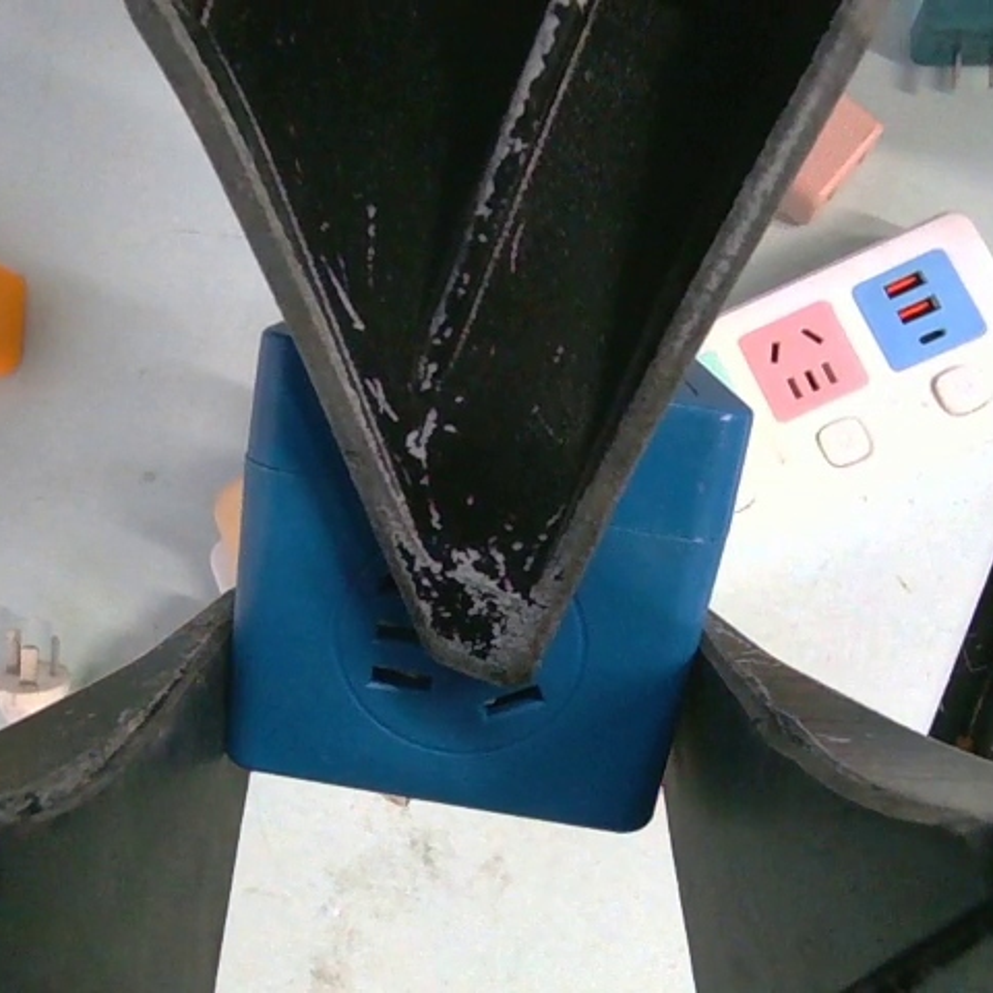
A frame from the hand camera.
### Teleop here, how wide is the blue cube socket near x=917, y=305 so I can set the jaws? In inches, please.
about 1.3 in

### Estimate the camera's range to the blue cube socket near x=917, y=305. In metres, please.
about 0.303 m

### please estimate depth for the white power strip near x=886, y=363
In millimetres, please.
about 303 mm

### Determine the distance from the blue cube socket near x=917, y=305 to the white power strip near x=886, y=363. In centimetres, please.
about 2.3 cm

